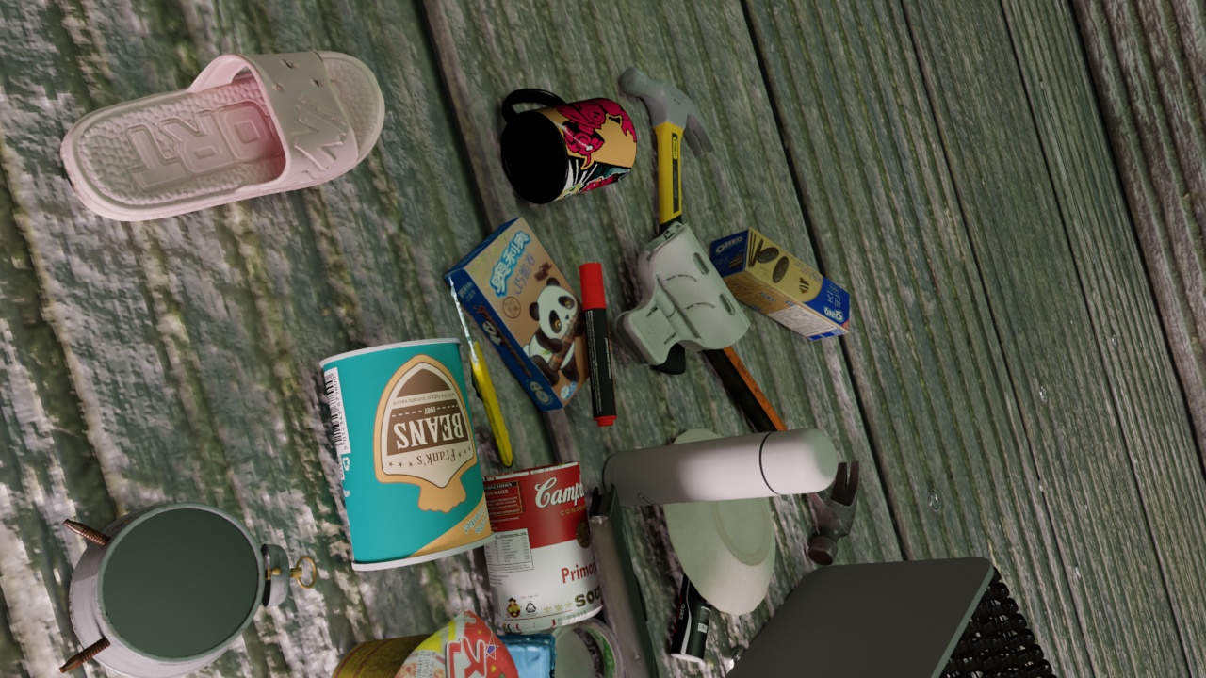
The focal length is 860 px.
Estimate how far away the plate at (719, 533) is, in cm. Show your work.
Edges: (694, 429), (740, 615)
Real size ≈ 19.3 cm
Apparent size = √((740 − 694)² + (615 − 429)²) = 192 px
Distance from the camera = focal length × real size / apparent size = 860 × 19.3 / 192 = 86.4 cm
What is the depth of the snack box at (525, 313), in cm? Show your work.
Edges: (478, 244), (582, 387)
Real size ≈ 15.5 cm
Apparent size = √((582 − 478)² + (387 − 244)²) = 177 px
Distance from the camera = focal length × real size / apparent size = 860 × 15.5 / 177 = 75.3 cm
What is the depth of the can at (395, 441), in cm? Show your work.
Edges: (389, 343), (424, 562)
Real size ≈ 15.7 cm
Apparent size = √((424 − 389)² + (562 − 343)²) = 222 px
Distance from the camera = focal length × real size / apparent size = 860 × 15.7 / 222 = 60.8 cm
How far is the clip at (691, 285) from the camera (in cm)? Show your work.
Edges: (654, 238), (725, 348)
Real size ≈ 12.7 cm
Apparent size = √((725 − 654)² + (348 − 238)²) = 131 px
Distance from the camera = focal length × real size / apparent size = 860 × 12.7 / 131 = 83.4 cm
